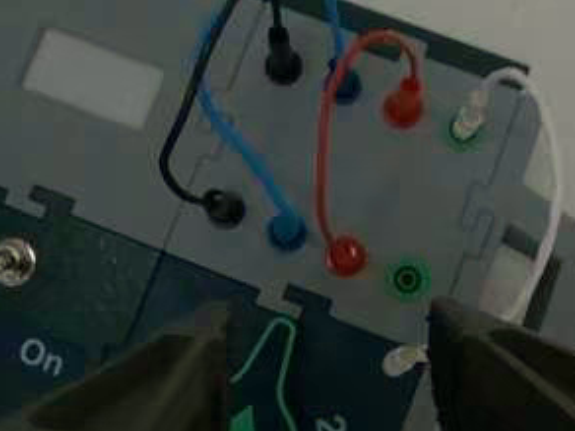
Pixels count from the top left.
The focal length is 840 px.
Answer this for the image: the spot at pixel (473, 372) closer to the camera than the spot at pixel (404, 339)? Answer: Yes
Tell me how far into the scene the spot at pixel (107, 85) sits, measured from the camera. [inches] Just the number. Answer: 12.1
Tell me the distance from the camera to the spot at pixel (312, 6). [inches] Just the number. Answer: 12.0
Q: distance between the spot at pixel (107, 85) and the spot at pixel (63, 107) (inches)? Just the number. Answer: 0.7
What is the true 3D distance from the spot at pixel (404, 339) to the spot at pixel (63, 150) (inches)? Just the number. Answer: 5.5
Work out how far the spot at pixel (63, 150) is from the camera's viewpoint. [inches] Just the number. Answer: 12.0
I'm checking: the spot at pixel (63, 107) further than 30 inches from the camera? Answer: No
